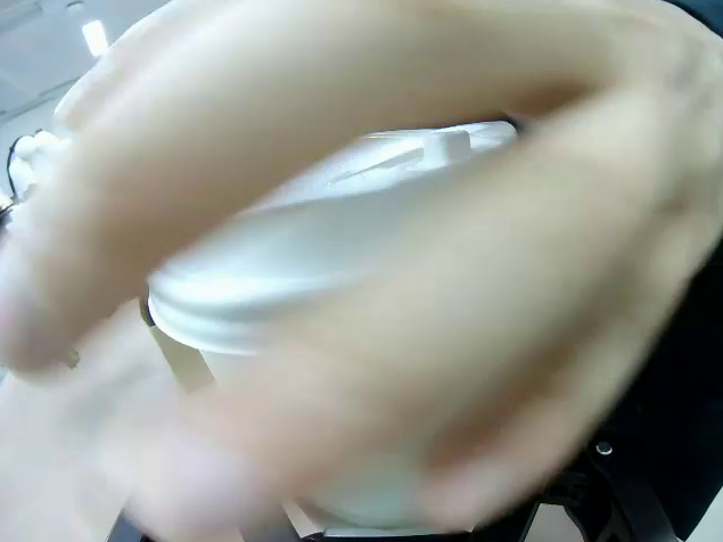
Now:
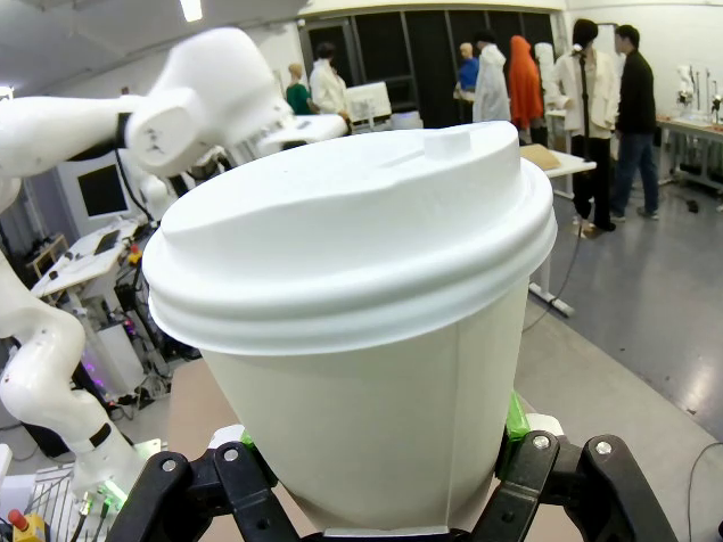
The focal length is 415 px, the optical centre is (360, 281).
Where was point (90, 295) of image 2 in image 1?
out of view
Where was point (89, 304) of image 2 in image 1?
out of view
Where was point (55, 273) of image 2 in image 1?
out of view
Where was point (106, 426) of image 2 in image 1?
out of view
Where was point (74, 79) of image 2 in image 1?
out of view
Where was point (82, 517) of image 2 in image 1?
out of view
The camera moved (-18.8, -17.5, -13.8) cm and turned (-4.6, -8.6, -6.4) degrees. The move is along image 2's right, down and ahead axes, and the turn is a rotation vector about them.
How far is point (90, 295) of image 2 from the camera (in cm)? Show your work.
Same point in image 1: out of view, so can't triangulate
Depth by eye ≈ 201.2 cm
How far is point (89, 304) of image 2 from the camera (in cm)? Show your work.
Same point in image 1: out of view, so can't triangulate
Depth by eye ≈ 199.4 cm
